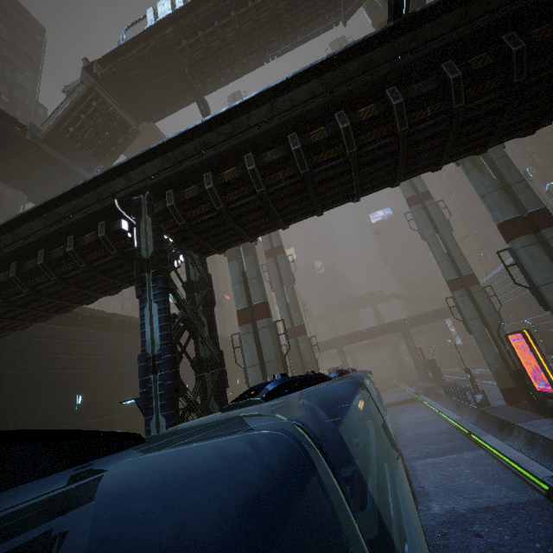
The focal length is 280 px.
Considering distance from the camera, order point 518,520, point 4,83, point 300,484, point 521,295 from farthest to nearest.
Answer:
point 521,295
point 4,83
point 518,520
point 300,484

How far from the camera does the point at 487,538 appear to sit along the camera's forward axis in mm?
9227

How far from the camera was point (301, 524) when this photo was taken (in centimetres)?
191

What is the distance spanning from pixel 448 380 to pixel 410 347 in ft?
32.3

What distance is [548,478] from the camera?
10461 millimetres

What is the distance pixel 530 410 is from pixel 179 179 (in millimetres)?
24740

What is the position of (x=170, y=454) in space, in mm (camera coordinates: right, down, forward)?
(-896, 1511, 2342)

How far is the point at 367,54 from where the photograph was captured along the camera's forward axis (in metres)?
6.98

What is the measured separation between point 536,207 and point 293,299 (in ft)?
62.5

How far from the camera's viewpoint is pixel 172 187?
856cm

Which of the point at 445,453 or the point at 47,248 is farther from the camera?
the point at 445,453

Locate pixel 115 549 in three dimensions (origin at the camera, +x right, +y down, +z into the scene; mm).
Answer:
(-1315, 2231, 2256)

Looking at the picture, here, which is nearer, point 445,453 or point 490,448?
point 490,448

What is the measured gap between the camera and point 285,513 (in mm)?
1954

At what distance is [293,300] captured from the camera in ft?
92.0

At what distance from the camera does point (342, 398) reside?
31.3 feet

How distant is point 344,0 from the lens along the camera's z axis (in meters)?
19.6

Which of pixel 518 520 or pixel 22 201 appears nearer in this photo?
pixel 518 520

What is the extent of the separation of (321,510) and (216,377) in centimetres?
785

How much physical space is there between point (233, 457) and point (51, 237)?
10.8m

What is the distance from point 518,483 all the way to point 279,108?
17.8m

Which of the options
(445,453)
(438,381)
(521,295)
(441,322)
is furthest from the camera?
(441,322)

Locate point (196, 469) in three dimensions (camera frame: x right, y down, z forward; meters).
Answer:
(-0.65, 1.56, 2.24)
